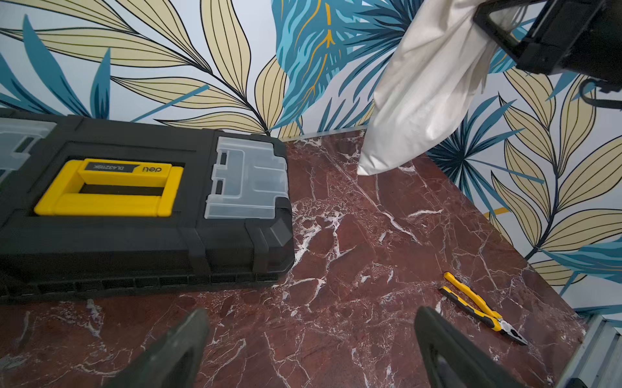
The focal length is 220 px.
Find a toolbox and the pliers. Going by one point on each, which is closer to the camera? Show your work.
Toolbox: at (137, 208), depth: about 23.8 cm
Pliers: at (489, 317), depth: about 44.2 cm
Compare the depths: 23.8 < 44.2
Closer to the camera: toolbox
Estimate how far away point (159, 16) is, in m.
0.351
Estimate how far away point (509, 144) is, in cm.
60.1
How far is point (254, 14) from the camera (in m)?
0.410
